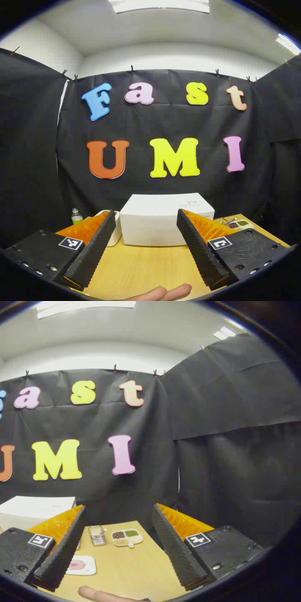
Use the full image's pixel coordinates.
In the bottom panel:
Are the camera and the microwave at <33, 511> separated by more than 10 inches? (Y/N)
Y
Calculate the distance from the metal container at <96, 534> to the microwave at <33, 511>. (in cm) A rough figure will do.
Just about 38 centimeters.
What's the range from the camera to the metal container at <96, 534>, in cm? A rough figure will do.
It's roughly 58 centimeters from the lens.
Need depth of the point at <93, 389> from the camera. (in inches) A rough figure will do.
The depth is 35 inches.
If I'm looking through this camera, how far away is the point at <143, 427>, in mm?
Close to 1028 millimeters.
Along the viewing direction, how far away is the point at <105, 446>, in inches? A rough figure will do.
Depth: 36 inches.
